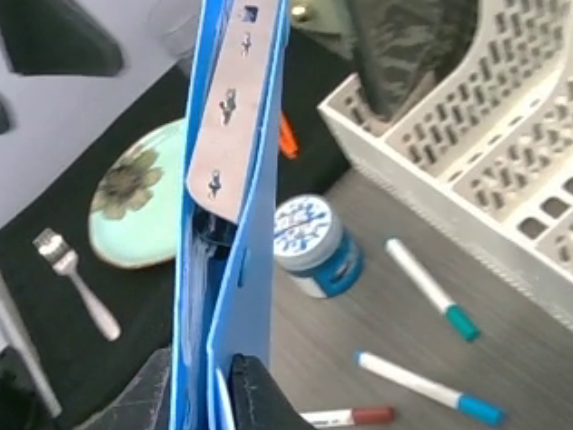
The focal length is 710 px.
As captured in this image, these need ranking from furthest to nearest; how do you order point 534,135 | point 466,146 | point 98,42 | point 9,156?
point 9,156 > point 466,146 > point 534,135 > point 98,42

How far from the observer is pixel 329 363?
59.2cm

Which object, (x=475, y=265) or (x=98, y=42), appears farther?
(x=475, y=265)

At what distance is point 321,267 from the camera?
0.596 meters

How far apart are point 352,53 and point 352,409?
267 millimetres

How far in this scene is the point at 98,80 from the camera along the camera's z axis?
3.014ft

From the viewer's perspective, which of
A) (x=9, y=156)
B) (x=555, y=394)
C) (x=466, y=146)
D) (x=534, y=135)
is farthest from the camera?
(x=9, y=156)

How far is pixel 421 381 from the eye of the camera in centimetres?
53.8

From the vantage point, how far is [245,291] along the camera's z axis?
0.451ft

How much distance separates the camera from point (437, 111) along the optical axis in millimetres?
607

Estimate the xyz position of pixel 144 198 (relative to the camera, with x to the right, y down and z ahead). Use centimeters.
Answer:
(-16.2, -1.8, 80.3)

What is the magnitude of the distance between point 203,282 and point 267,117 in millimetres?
36

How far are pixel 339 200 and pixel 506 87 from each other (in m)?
0.174

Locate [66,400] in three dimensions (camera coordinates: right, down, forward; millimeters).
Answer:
(-222, 186, 685)

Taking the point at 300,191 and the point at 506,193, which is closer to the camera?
the point at 506,193

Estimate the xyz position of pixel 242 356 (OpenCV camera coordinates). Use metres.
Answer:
(-0.009, 0.027, 0.135)

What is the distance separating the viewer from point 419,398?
53.9 centimetres

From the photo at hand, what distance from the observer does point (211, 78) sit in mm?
148

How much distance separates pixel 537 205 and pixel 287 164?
249mm

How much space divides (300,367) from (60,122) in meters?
0.501

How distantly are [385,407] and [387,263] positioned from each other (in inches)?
5.20

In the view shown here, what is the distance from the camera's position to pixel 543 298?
20.47 inches

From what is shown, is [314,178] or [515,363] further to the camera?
[314,178]
